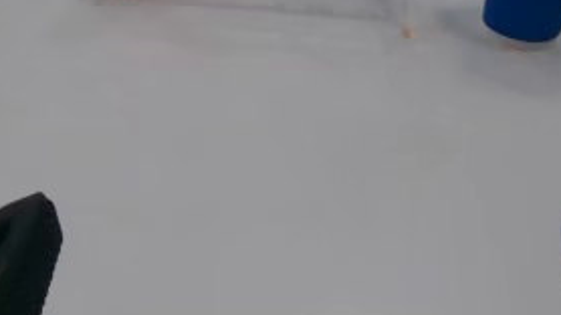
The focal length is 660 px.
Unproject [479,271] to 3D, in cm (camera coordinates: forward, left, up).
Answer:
(31.7, -9.7, -5.6)

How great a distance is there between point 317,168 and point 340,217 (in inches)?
1.61

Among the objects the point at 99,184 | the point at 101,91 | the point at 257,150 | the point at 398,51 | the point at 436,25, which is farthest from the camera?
the point at 436,25

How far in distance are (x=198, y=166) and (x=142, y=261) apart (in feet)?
0.25

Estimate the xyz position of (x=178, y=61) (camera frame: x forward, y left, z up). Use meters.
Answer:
(0.451, 0.069, 0.063)

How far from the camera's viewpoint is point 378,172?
1.221 ft

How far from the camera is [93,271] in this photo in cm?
29.5

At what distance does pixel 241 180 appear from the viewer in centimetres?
35.7

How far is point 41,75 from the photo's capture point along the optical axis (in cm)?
42.3

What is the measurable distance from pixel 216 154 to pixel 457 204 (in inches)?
5.32

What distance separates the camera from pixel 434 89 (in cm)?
45.0

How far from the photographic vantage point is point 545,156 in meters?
0.40

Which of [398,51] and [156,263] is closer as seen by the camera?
[156,263]

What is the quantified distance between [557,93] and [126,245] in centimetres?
31.3

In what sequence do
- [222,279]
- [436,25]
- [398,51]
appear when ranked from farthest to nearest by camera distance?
[436,25] > [398,51] > [222,279]

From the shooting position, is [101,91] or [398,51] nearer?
[101,91]

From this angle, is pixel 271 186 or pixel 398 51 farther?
pixel 398 51

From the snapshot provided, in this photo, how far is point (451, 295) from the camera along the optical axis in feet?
0.99

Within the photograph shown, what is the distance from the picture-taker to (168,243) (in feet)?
1.03

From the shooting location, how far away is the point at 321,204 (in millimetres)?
345

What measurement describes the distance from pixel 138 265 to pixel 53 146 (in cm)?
10.6

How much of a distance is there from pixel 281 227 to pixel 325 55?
0.18 metres

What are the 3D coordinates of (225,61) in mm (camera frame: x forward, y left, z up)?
(456, 38, 64)
